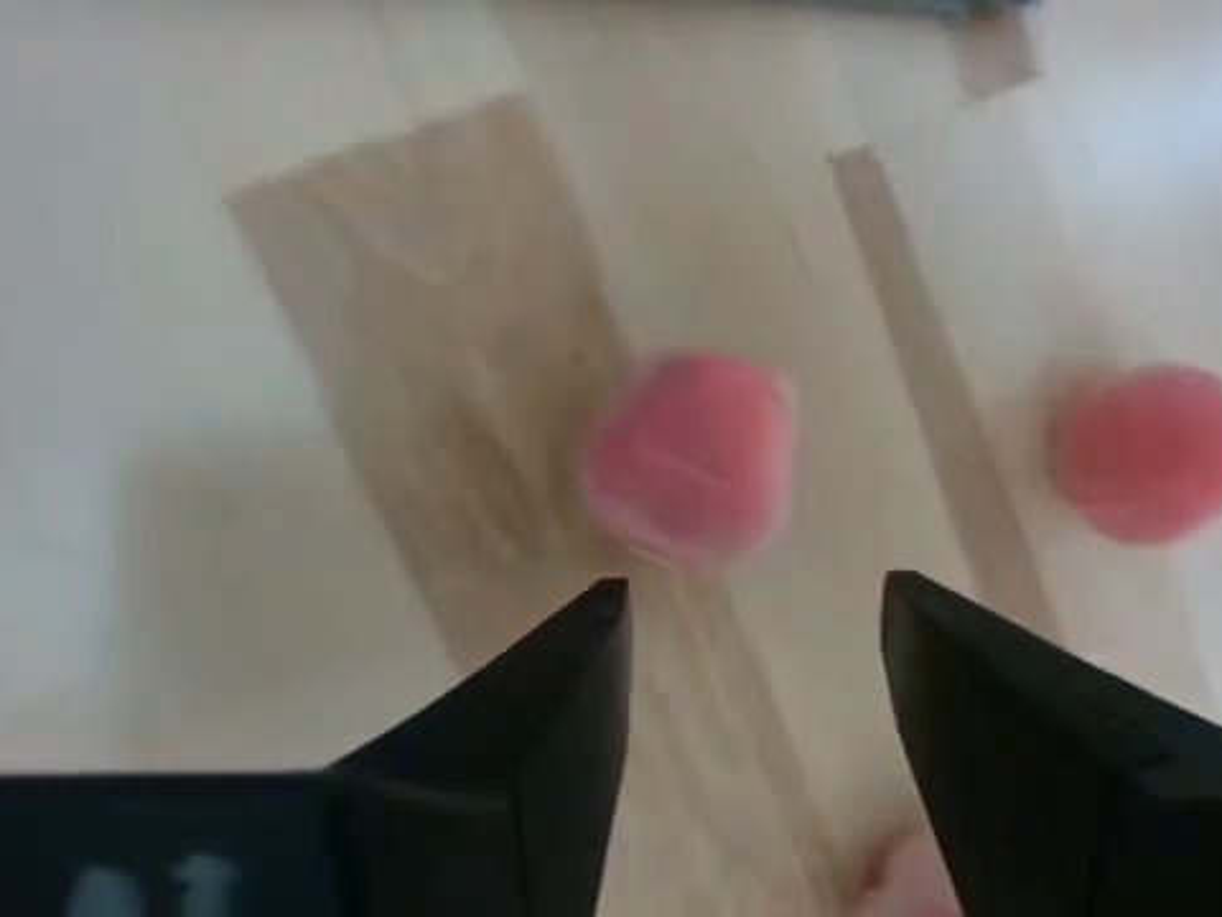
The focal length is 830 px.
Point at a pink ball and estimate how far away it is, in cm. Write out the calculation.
Pixel: (1159, 434)
Opposite edges: (1122, 375), (1194, 529)
Apparent span = √((1194 − 1122)² + (529 − 375)²) = 170 px
Actual span ≈ 3.0 cm
Depth = focal length × actual span ÷ apparent span = 830 × 3.0 ÷ 170 = 14.6 cm
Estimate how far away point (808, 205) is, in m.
0.14
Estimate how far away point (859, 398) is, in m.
0.14
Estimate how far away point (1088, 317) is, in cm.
15.3
